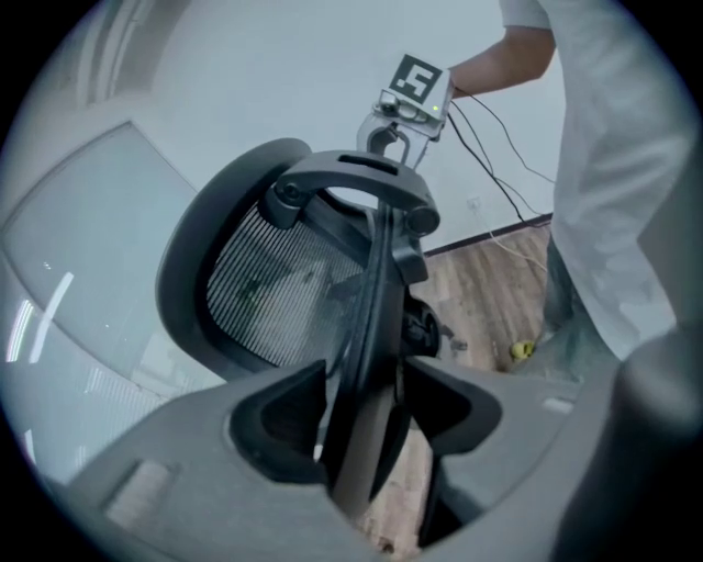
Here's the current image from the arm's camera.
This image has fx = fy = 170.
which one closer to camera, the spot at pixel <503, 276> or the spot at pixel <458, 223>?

the spot at pixel <503, 276>

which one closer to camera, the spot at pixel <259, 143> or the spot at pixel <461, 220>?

the spot at pixel <259, 143>

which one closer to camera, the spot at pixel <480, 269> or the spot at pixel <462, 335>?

the spot at pixel <462, 335>

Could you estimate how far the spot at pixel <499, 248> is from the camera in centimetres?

96.0 cm

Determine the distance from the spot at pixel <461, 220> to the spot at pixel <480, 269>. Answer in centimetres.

36.3 cm

